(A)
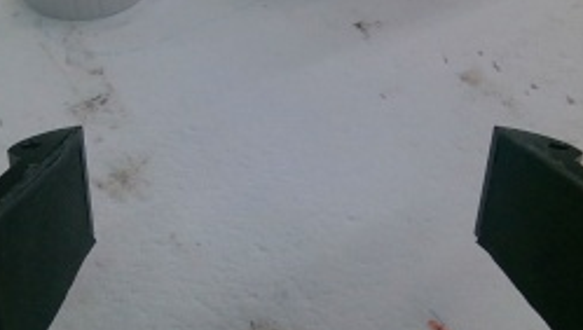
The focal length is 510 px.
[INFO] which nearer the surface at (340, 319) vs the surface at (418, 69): The surface at (340, 319)
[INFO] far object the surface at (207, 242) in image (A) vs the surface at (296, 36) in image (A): The surface at (296, 36) in image (A)
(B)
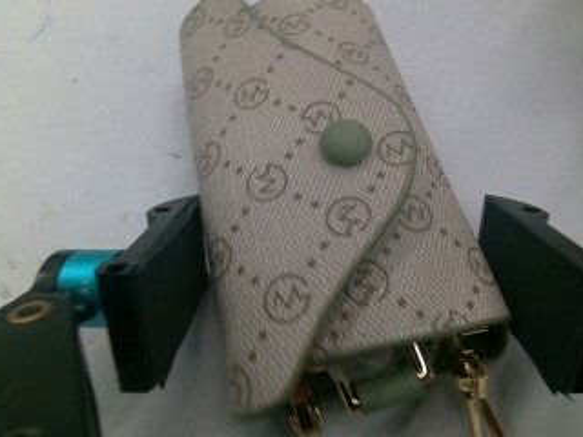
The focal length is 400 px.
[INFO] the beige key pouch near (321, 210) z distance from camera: 7.5 centimetres
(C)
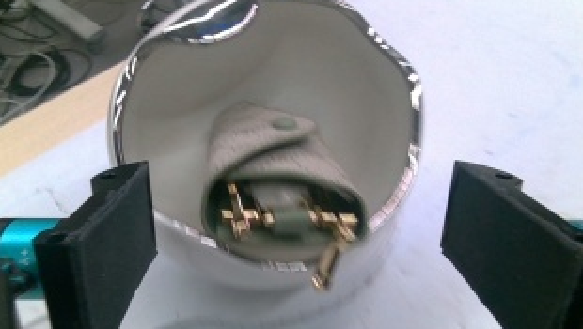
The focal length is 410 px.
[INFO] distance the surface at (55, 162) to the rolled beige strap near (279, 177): 20.3 centimetres
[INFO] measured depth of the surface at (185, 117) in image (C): 22.0 centimetres
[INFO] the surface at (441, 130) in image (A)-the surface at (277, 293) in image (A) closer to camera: The surface at (277, 293) in image (A)
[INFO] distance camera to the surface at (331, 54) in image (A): 21.3 centimetres
